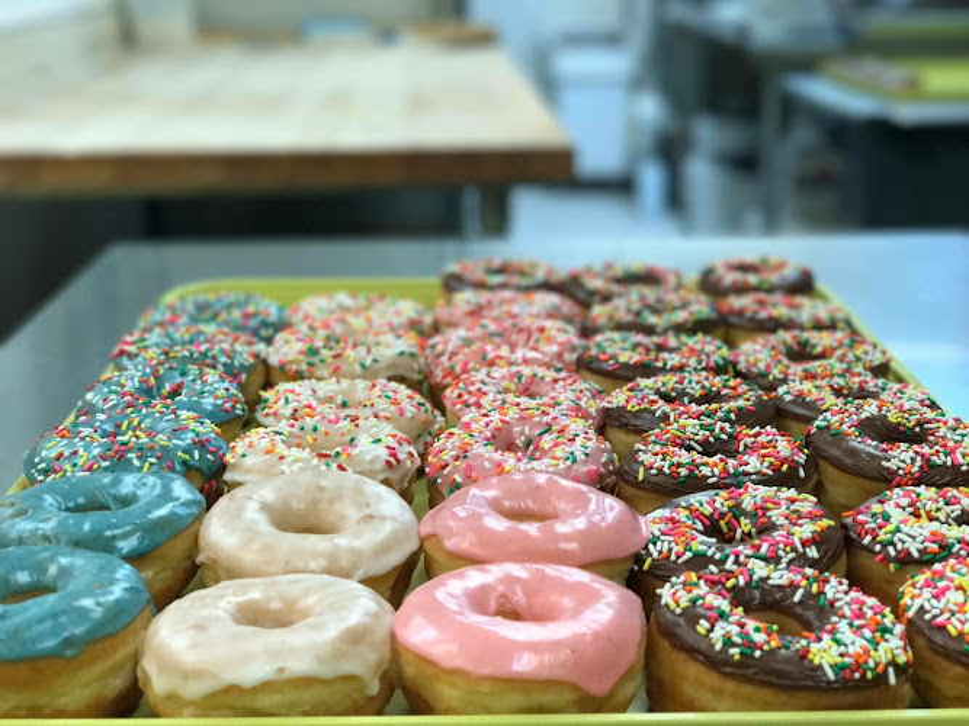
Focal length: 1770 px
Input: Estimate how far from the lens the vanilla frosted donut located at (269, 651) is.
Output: 23.8 inches
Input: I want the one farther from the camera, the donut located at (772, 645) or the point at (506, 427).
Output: The point at (506, 427)
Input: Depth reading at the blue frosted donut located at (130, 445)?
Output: 29.6 inches
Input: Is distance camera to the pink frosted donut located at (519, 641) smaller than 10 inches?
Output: No
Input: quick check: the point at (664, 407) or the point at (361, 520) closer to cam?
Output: The point at (361, 520)
